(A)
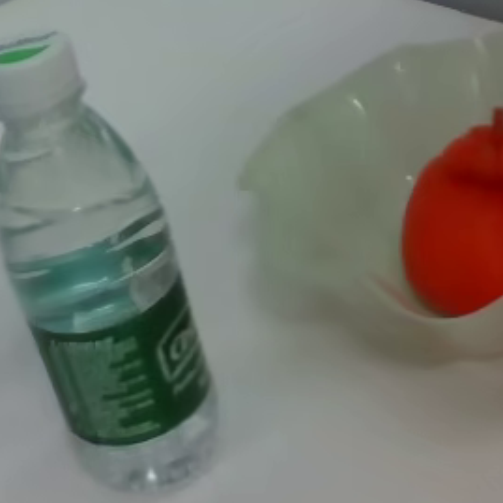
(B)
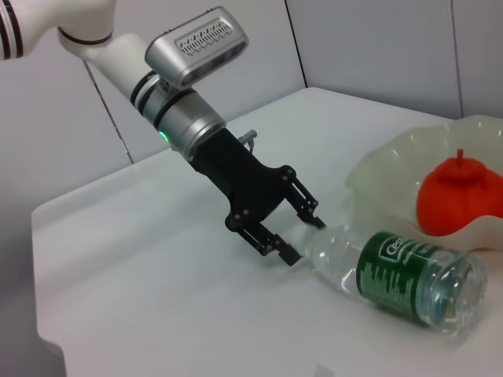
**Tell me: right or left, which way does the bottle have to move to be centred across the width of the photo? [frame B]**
Left.

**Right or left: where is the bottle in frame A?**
Left.

